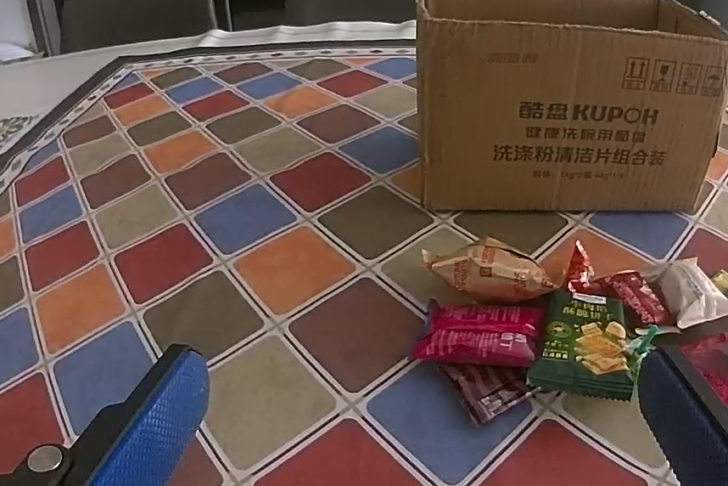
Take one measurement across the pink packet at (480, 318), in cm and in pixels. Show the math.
Physical span ≈ 6.4 cm
Opposite edges: (429, 316), (541, 322)
Span in pixels = sqrt((541 - 429)^2 + (322 - 316)^2) = 112 px
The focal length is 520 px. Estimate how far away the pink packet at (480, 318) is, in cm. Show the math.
Depth = focal length * physical span / span in pixels = 520 * 6.4 / 112 = 29.7 cm
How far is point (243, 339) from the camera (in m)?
0.293
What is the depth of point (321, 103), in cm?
55.8
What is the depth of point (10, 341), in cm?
27.3
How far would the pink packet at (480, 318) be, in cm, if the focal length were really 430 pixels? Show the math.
Depth = focal length * physical span / span in pixels = 430 * 6.4 / 112 = 24.6 cm
